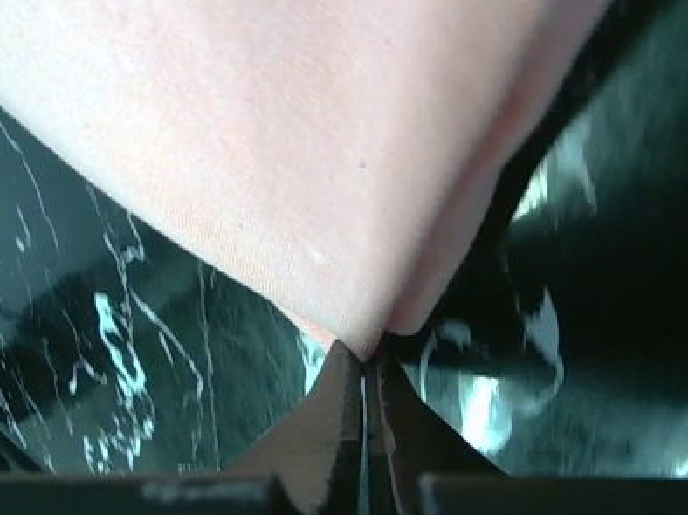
Measured from the camera, the cloth at 243,68 is 12.6 centimetres away.
The photo places the spot at pixel 660,220 at a depth of 9.8 centimetres.
Relative to the camera, the spot at pixel 252,137 sits at a depth of 13.2 centimetres.
Of the two, the spot at pixel 14,49 and the spot at pixel 334,144, the one nearest the camera is the spot at pixel 334,144.
The spot at pixel 629,63 is at a depth of 9.1 centimetres.
The nearer to the camera, of the spot at pixel 184,166 and the spot at pixel 337,430, is the spot at pixel 337,430.
In the real scene, the cloth at 243,68 and the spot at pixel 184,166 are separated by 3.1 centimetres, point to point.
